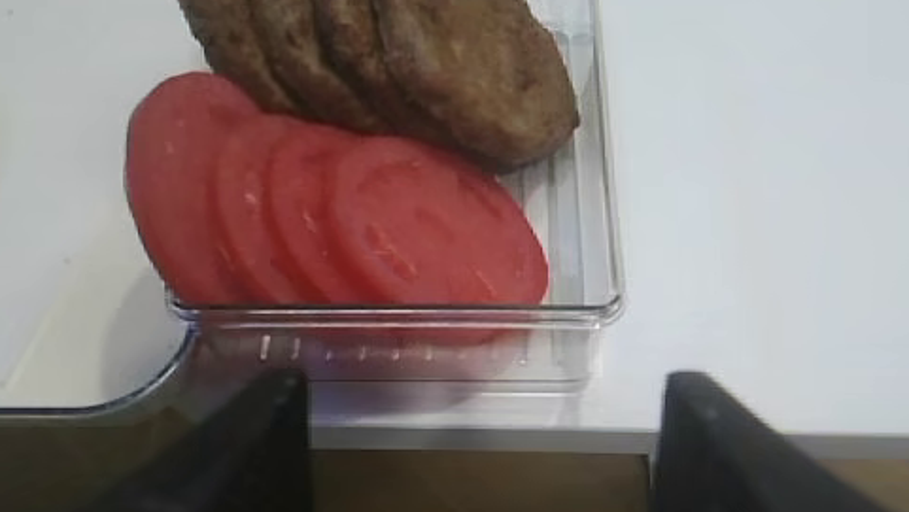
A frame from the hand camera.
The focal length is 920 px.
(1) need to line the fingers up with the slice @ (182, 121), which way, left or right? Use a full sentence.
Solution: To reach the slice @ (182, 121), the hand has to go left.
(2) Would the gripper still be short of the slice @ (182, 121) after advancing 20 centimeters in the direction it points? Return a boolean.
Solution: False
